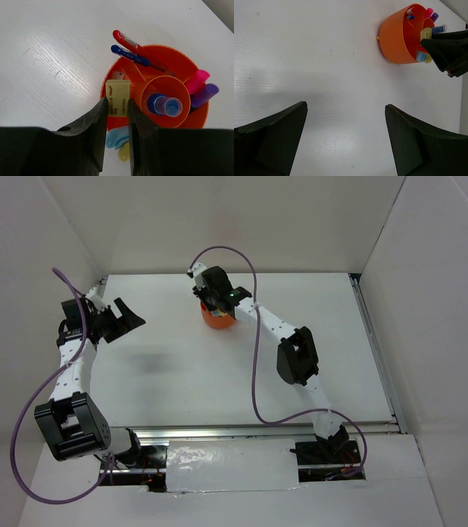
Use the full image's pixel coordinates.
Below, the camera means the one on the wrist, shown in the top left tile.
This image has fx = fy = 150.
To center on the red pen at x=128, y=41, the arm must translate right.
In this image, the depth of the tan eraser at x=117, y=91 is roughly 5.3 in.
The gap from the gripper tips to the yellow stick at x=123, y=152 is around 2.2 in.
